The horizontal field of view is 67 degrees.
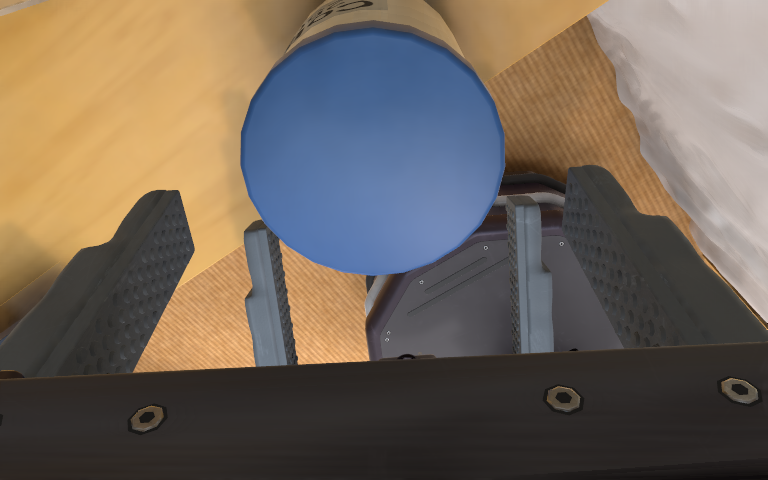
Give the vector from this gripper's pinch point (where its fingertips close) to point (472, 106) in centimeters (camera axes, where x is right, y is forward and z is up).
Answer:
(2.9, 1.0, 3.1)

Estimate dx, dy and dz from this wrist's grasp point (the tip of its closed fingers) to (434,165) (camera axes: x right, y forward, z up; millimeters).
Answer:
(19, 20, 15)

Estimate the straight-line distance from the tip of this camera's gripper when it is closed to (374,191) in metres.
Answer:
0.026

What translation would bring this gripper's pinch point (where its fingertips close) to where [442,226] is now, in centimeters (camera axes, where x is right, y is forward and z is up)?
(2.2, 3.2, -0.4)

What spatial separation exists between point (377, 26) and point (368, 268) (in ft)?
0.262

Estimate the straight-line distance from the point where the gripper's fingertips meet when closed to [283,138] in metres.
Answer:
0.039

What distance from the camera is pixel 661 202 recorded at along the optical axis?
3.798ft

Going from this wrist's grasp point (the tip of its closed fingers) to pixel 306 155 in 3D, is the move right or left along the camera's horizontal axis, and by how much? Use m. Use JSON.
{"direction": "left", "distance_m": 0.021}

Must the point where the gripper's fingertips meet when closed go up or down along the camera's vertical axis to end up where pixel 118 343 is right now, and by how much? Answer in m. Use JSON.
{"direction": "down", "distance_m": 0.030}

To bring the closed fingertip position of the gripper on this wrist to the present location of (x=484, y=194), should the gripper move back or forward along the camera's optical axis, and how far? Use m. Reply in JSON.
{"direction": "forward", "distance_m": 0.025}

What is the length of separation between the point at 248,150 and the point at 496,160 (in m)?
0.077

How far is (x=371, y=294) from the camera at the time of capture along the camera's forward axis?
105.1 cm

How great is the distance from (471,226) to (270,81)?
0.079 m

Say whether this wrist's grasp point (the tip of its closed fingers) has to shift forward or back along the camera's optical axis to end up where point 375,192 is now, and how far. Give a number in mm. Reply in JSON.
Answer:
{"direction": "forward", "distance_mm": 25}

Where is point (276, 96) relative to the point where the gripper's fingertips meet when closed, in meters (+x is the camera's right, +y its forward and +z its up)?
(-0.029, 0.009, 0.034)

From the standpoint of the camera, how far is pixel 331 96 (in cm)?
17.2

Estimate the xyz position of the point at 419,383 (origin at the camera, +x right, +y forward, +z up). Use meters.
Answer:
(0.004, 0.074, -0.018)

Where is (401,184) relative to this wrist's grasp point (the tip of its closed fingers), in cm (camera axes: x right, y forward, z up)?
(0.8, 2.3, 0.9)

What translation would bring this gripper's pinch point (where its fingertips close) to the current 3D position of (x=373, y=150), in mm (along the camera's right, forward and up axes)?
(-1, 17, 19)

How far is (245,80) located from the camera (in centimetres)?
27.2
